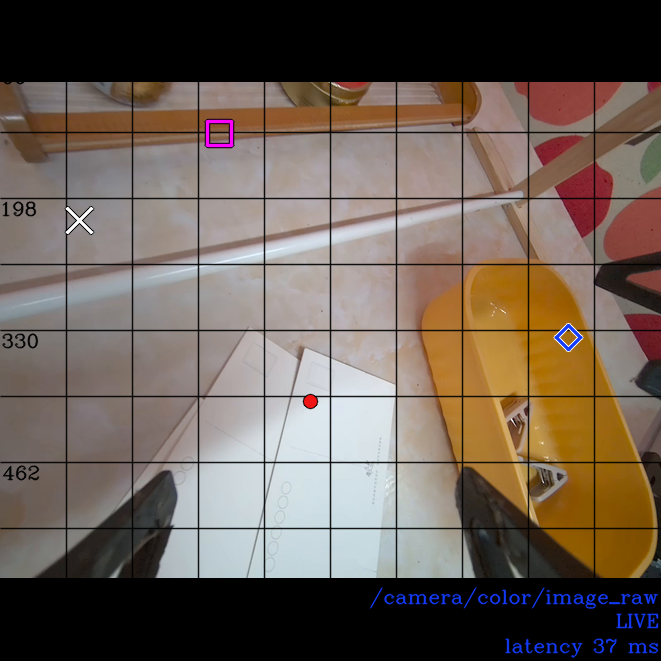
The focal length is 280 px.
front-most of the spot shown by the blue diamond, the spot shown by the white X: the spot shown by the white X
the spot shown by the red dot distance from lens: 21.4 cm
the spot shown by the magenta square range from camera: 21.0 cm
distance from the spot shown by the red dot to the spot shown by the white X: 19.8 cm
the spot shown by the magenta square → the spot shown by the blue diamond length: 37.0 cm
